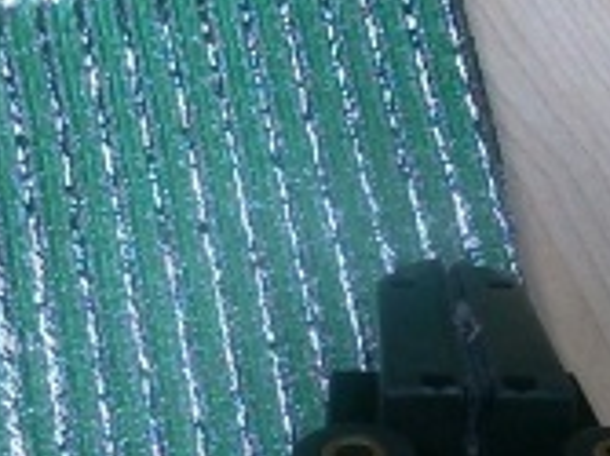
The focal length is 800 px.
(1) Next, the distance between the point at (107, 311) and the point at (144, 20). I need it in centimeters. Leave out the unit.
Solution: 5
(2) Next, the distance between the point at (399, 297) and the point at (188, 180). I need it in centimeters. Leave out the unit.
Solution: 4
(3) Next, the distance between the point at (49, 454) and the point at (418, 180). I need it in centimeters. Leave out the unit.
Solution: 6
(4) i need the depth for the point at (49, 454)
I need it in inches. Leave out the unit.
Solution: 4
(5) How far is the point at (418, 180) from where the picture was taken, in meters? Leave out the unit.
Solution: 0.12
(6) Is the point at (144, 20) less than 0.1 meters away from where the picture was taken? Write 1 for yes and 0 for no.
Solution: 0
